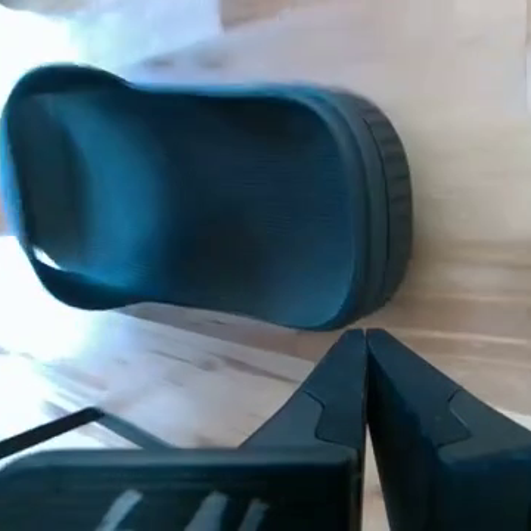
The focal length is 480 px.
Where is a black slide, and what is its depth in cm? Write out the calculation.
Position in the image: (214, 198)
Edge pixels: (195, 307), (214, 88)
Apparent size = √((214 − 195)² + (307 − 88)²) = 220 px
True size ≈ 8.4 cm
Distance = focal length × true size / apparent size = 480 × 8.4 / 220 = 18.3 cm
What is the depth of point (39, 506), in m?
0.036
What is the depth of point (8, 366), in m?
0.417
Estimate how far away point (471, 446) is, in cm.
5.8
